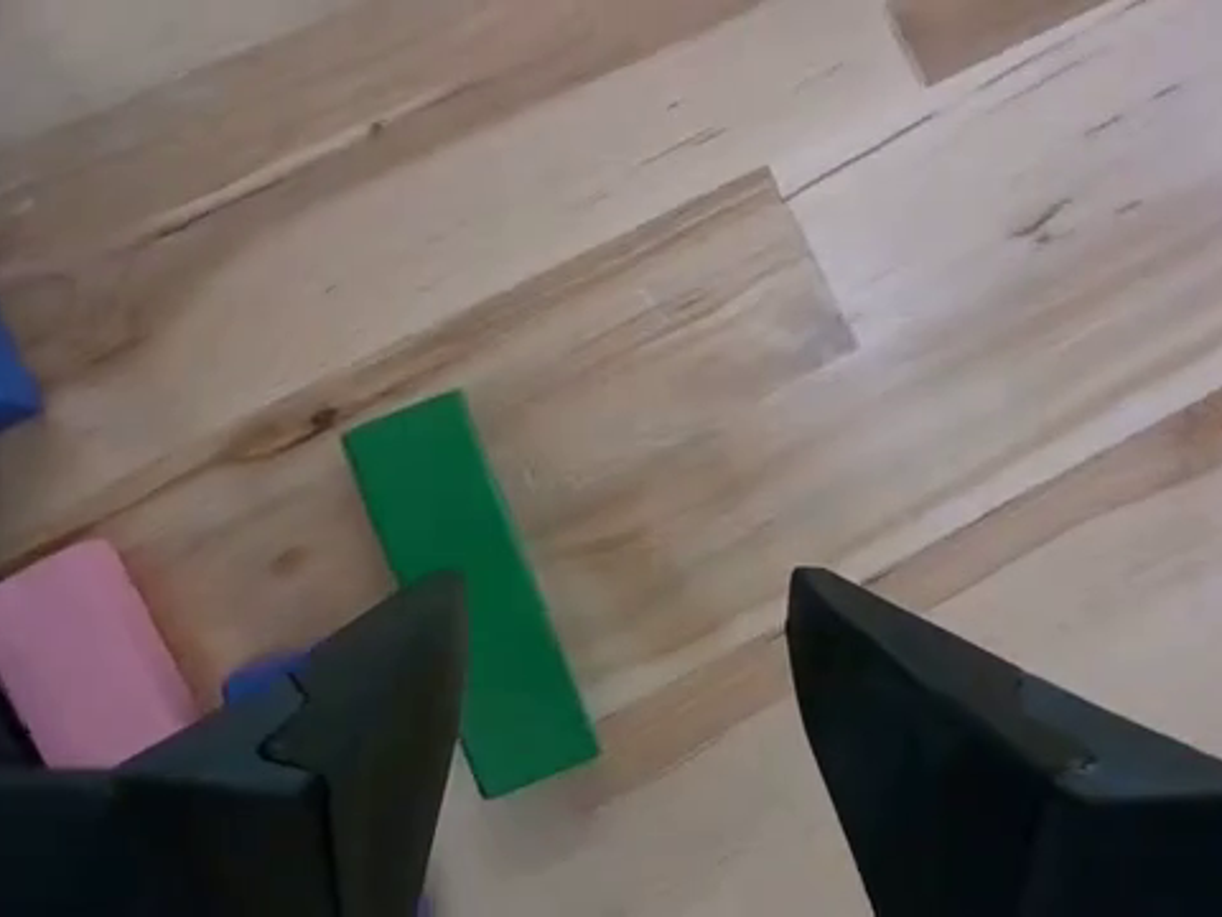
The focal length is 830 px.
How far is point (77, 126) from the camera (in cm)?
17.5
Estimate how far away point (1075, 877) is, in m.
0.057
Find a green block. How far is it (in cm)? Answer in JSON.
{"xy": [434, 500], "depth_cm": 16.6}
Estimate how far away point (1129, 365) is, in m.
0.185
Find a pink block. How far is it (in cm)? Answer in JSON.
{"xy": [82, 663], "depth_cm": 16.1}
